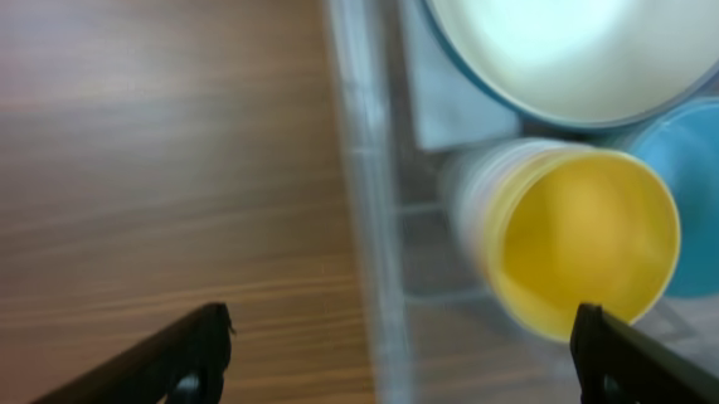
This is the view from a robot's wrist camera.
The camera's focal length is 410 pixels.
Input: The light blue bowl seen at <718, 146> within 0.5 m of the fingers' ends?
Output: Yes.
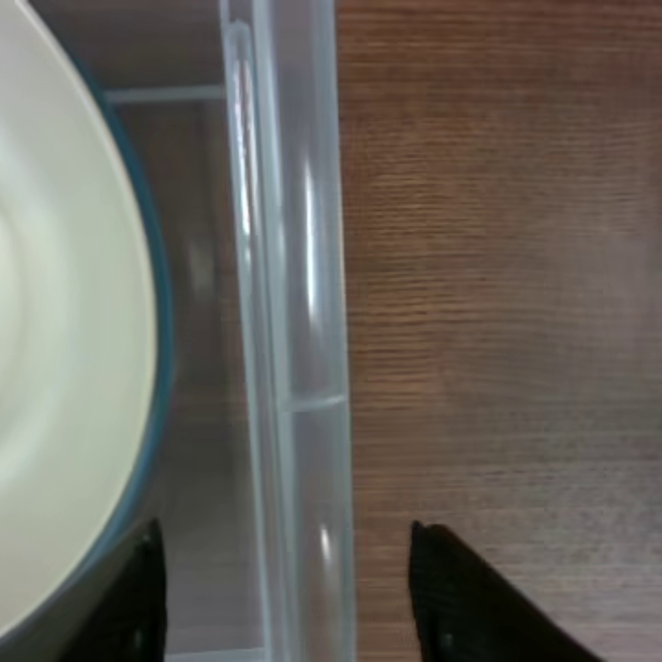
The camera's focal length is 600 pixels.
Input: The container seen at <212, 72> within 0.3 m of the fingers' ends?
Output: Yes.
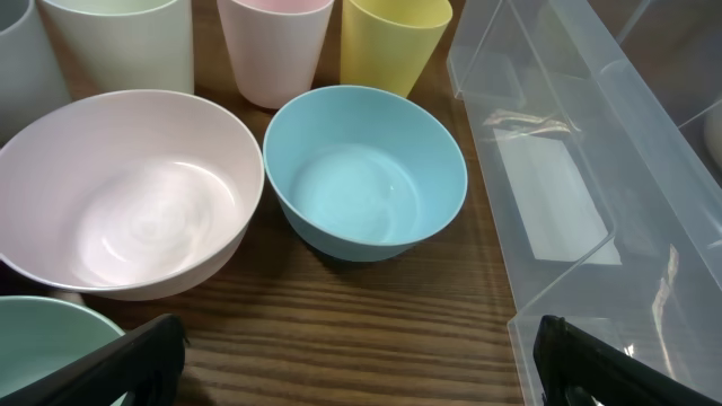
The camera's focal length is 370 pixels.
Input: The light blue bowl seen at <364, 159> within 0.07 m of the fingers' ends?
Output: No.
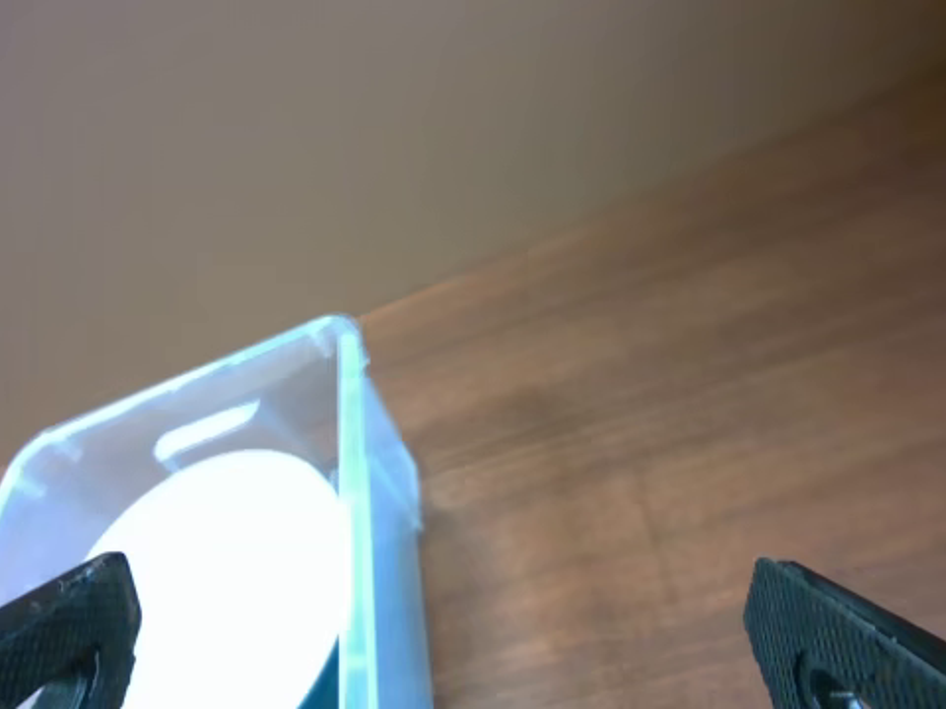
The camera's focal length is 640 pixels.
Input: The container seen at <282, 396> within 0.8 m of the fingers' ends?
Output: Yes.
